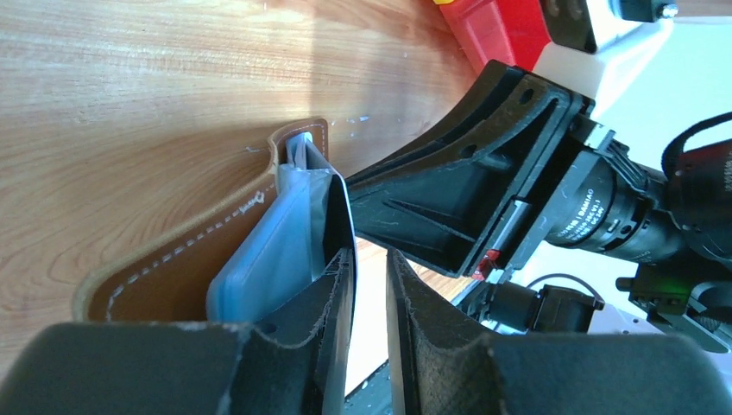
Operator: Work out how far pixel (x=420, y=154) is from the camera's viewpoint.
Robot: Approximately 19.0 centimetres
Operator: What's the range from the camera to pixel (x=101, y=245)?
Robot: Approximately 12.2 centimetres
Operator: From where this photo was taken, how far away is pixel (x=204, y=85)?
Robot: Approximately 13.6 centimetres
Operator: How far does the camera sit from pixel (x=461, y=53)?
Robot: Approximately 29.7 centimetres
